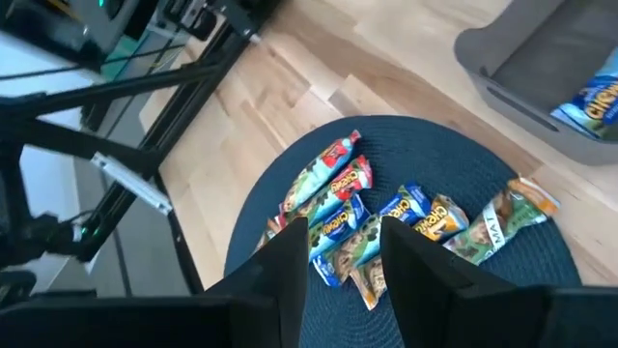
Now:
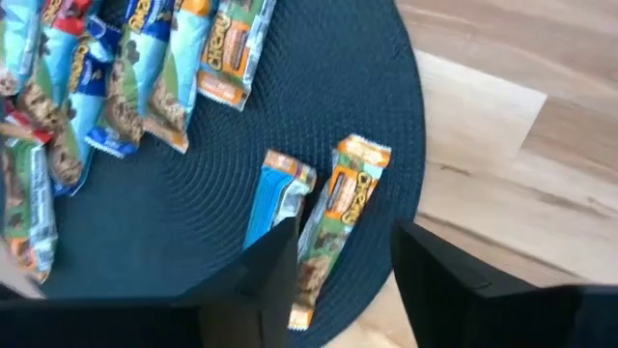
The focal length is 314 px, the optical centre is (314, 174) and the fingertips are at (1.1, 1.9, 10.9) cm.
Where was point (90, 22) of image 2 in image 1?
[353, 196]
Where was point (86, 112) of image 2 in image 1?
[322, 246]
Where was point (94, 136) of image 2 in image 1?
[317, 261]
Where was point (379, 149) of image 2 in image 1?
out of view
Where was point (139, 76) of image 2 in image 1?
[368, 248]
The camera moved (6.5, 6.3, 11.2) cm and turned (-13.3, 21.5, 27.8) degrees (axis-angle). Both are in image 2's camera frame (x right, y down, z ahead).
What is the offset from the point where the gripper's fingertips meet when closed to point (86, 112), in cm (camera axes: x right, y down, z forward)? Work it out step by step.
In image 1: (322, 246)
Lens distortion: small
Corrected for the turn = (322, 246) rotated by (13.3, -21.5, -27.8) degrees = (222, 192)
Parallax in x = 222 - 86 = 136 px
Pixels from centre = 222 - 314 = -92 px
Depth = (focal length * move right - pixels from centre * move ahead) / parallax = (314 * 6.5 - (-92) * 11.2) / 136 = (2041 - (-1030.4)) / 136 = 3071.4 / 136 = 22.6 cm
Right of the camera: about -16.7 cm
Down from the camera: about -4.5 cm
From the fingertips = (right, down, depth) - fingertips = (-16.7, -4.5, 22.6) - (1.1, 1.9, 10.9) = (-17.8, -6.4, 11.7) cm
Between the fingers? no
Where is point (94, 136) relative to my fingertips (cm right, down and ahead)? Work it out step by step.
In image 1: (317, 261)
Lens distortion: small
Corrected for the turn = (317, 261) rotated by (13.3, -21.5, -27.8) degrees = (225, 207)
Parallax in x = 225 - 94 = 131 px
Pixels from centre = 225 - 314 = -89 px
Depth = (focal length * move right - pixels from centre * move ahead) / parallax = (314 * 6.5 - (-89) * 11.2) / 131 = (2041 - (-996.8)) / 131 = 3037.8 / 131 = 23.2 cm
Right of the camera: about -16.5 cm
Down from the camera: about -2.8 cm
From the fingertips = (right, down, depth) - fingertips = (-16.5, -2.8, 23.2) - (1.1, 1.9, 10.9) = (-17.6, -4.7, 12.3) cm
Between the fingers? no
